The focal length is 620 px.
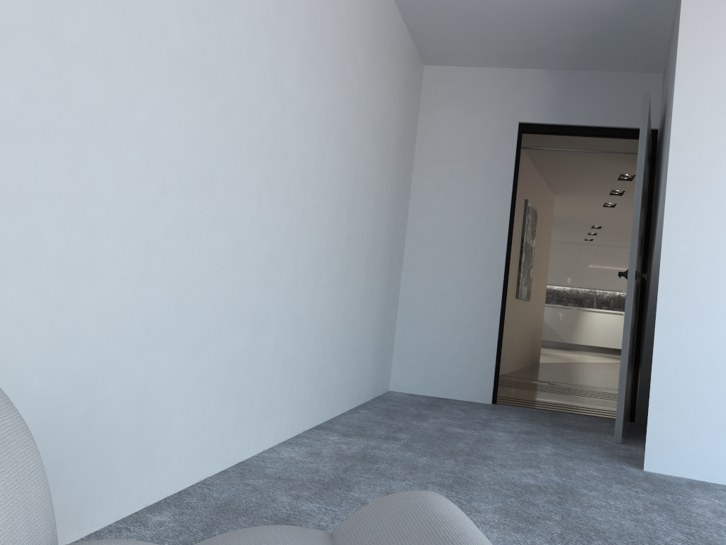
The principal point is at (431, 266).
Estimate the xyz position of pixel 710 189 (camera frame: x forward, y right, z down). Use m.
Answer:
(2.93, 1.31, -0.36)

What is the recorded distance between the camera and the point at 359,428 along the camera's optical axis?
3.19 m

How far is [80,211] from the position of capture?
1.43 metres

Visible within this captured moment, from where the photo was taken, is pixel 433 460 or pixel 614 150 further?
pixel 614 150

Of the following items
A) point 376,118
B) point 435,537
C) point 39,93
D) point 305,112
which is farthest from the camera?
point 376,118

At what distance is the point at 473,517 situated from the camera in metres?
1.99

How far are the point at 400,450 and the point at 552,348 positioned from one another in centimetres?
1172

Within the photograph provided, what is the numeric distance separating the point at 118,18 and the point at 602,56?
11.6ft

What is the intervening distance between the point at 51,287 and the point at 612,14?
134 inches

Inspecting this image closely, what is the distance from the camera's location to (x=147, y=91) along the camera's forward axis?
1627mm

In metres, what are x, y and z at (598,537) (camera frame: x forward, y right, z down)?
(1.93, 0.51, 0.84)

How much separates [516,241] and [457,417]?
3.52m

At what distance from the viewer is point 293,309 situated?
2723mm

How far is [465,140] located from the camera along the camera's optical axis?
15.5 feet

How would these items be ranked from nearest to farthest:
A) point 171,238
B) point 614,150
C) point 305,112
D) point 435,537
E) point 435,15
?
1. point 435,537
2. point 171,238
3. point 305,112
4. point 435,15
5. point 614,150

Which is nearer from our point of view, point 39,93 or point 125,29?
point 39,93

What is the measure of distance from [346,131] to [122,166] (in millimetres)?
1717

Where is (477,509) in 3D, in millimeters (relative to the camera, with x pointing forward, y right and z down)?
(2076, 152, 810)

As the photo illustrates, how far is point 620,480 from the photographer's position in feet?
8.77

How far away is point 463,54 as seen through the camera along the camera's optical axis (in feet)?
14.9

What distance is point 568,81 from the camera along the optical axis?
461 cm

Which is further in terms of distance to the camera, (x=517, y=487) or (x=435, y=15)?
(x=435, y=15)

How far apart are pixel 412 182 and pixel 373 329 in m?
1.29
